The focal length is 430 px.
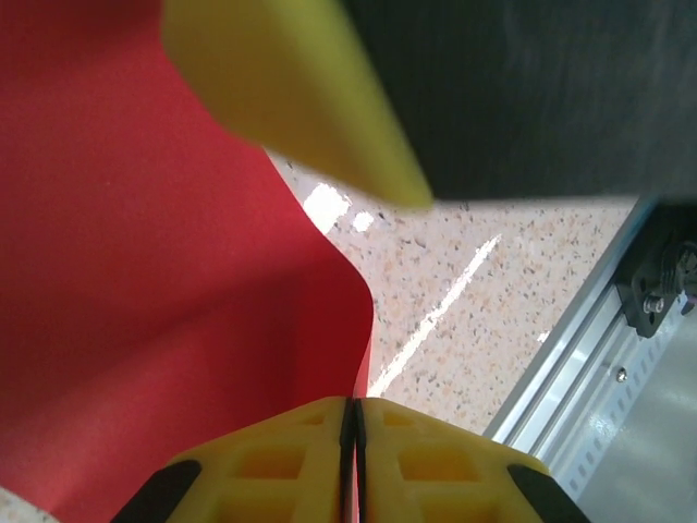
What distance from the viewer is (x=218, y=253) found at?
0.365ft

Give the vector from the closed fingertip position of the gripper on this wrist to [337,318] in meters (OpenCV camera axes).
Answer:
(-0.005, -0.016, 0.040)

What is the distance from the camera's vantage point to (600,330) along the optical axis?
0.849ft

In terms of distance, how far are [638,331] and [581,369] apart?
0.207 ft

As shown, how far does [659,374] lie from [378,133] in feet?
1.281

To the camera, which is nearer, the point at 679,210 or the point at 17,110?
the point at 17,110

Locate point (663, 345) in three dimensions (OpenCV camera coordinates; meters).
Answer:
(0.241, 0.065, 0.320)

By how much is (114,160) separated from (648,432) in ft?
1.377

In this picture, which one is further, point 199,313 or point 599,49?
point 199,313

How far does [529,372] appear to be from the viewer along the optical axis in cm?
22.4

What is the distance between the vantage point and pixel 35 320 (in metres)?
0.093

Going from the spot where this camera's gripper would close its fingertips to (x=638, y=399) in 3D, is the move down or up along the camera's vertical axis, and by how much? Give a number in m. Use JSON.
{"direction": "down", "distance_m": 0.070}

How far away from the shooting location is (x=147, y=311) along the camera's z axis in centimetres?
10.5

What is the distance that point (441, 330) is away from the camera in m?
0.177

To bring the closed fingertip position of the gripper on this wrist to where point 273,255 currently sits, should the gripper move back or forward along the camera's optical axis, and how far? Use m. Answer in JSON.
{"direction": "forward", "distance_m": 0.027}

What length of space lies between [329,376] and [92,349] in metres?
0.065

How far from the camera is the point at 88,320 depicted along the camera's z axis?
99mm

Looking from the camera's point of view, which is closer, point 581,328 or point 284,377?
point 284,377

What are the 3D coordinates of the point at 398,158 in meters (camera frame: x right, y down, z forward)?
(0.005, -0.010, 0.040)

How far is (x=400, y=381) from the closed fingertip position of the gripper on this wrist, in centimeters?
8.0

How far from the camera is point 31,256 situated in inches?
3.56

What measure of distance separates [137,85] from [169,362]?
6.7cm

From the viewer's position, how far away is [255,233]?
116mm

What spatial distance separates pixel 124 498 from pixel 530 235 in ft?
0.603

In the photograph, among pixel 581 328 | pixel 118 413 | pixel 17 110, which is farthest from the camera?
pixel 581 328

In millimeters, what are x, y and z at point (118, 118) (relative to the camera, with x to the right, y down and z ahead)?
(-52, -32, 95)

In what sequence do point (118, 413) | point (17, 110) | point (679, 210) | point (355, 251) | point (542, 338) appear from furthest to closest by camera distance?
1. point (679, 210)
2. point (542, 338)
3. point (355, 251)
4. point (118, 413)
5. point (17, 110)
